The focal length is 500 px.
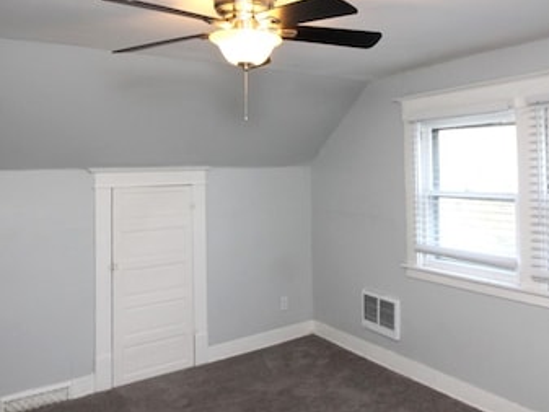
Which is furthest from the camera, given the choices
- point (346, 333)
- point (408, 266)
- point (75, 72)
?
point (346, 333)

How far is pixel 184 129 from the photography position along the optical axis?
3911 mm

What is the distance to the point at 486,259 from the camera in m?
3.24

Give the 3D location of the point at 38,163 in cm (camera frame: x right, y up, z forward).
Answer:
(-163, 31, 375)

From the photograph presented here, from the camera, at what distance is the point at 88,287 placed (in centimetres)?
404

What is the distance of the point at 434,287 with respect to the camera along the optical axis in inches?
143

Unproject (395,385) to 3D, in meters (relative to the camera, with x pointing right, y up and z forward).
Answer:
(0.90, -1.31, 3.75)

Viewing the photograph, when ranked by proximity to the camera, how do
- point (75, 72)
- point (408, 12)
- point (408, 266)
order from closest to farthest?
point (408, 12), point (75, 72), point (408, 266)

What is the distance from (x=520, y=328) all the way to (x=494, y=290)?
27cm

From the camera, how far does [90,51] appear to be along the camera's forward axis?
10.1ft

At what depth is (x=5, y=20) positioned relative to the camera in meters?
2.53

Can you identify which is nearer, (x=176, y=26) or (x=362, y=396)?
(x=176, y=26)

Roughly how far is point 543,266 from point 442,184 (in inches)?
38.1

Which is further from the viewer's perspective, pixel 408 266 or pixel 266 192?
pixel 266 192

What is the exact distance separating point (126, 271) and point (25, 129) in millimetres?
1320

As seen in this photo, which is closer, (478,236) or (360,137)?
(478,236)

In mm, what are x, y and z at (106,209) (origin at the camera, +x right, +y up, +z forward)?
(-1259, -8, 4063)

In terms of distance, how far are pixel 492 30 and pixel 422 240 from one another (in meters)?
1.68

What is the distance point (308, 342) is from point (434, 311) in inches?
58.6

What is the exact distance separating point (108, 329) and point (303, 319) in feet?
5.85

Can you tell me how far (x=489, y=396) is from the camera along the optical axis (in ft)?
10.6

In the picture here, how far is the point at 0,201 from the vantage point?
373 centimetres

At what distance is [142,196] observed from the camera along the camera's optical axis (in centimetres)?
420
